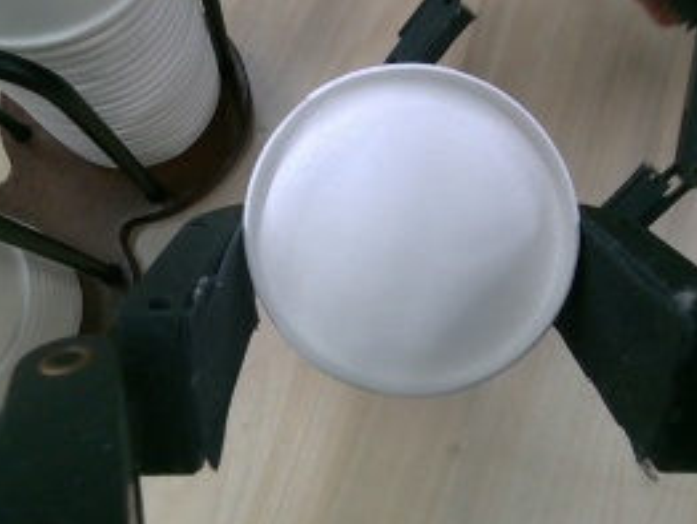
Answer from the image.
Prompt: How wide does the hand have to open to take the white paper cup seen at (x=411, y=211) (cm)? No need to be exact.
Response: 5

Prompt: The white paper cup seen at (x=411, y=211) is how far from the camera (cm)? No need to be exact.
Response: 9

